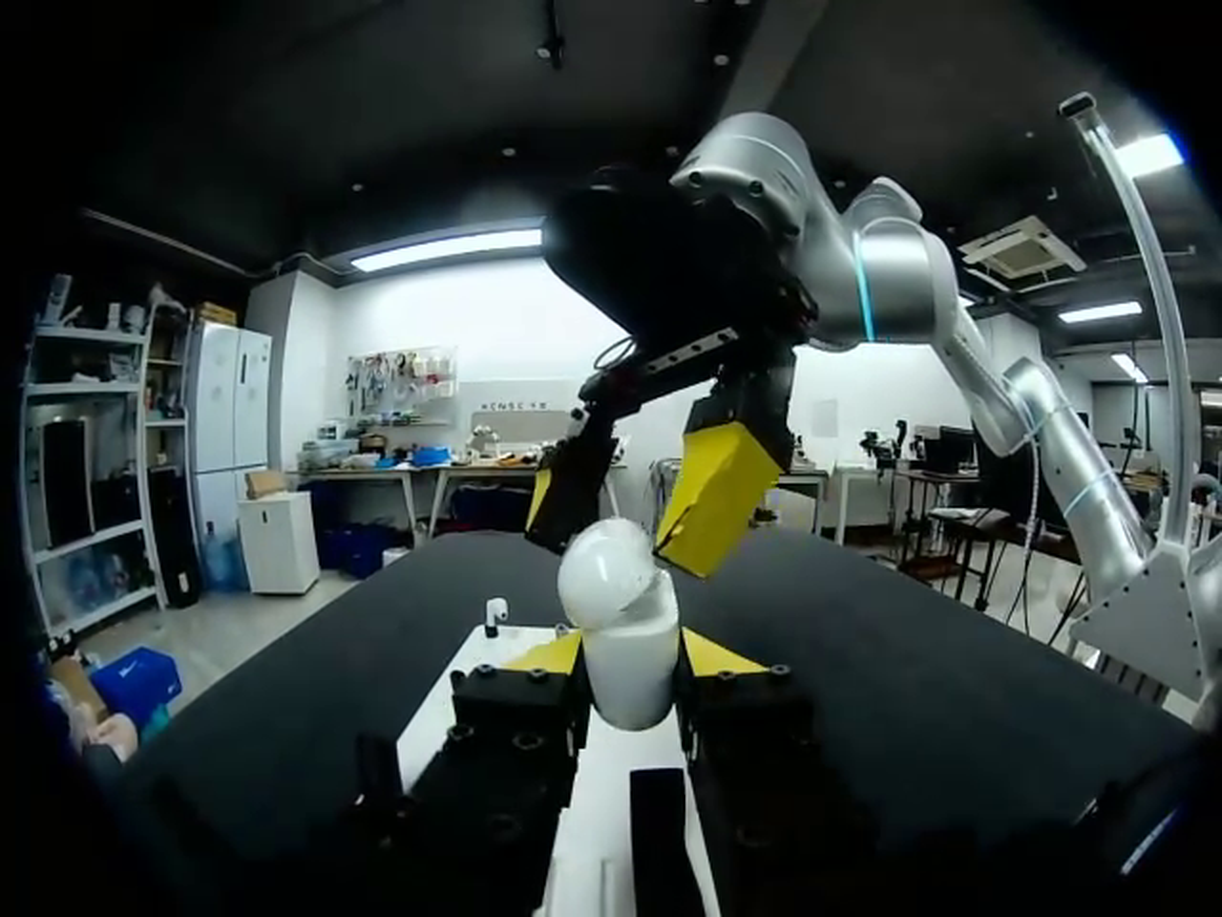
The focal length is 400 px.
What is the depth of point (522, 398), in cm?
300.3
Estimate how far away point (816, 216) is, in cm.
22.5
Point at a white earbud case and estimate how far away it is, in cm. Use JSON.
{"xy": [625, 640], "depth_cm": 9.5}
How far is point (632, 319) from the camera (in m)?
0.179
